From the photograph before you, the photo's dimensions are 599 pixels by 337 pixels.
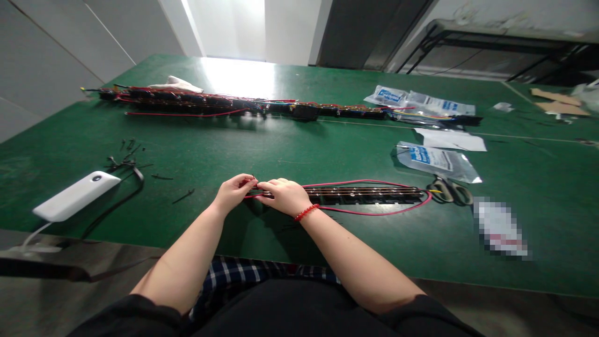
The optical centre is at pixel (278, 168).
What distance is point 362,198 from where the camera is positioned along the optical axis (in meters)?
0.391

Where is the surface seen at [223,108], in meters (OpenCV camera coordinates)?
(-0.217, -0.315, 0.593)

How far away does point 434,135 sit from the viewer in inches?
22.35

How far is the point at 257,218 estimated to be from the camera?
0.361 m

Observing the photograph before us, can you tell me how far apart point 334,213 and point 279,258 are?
18.2cm

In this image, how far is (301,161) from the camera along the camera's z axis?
0.473 metres

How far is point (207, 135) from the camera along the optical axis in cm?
54.4

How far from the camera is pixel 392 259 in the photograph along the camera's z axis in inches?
12.33

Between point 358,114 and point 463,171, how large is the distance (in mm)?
423

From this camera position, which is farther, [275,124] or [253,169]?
[275,124]

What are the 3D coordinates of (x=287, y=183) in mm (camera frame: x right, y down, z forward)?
(23, 48, 350)

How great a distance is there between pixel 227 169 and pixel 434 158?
63.9 centimetres

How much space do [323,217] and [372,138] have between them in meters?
0.460

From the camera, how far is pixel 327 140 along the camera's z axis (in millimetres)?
540

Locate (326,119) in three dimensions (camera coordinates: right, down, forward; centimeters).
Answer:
(20.1, -26.3, 61.7)

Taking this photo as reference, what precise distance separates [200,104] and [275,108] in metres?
0.293

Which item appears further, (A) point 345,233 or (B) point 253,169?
(B) point 253,169

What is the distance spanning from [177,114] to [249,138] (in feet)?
1.133

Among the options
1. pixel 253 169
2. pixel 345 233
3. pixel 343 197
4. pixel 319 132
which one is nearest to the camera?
pixel 345 233

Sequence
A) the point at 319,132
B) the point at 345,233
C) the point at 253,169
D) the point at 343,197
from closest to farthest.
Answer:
the point at 345,233, the point at 343,197, the point at 253,169, the point at 319,132

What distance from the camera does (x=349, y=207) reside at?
0.387 metres

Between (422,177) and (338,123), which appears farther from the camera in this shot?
(338,123)

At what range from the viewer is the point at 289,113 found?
621 mm
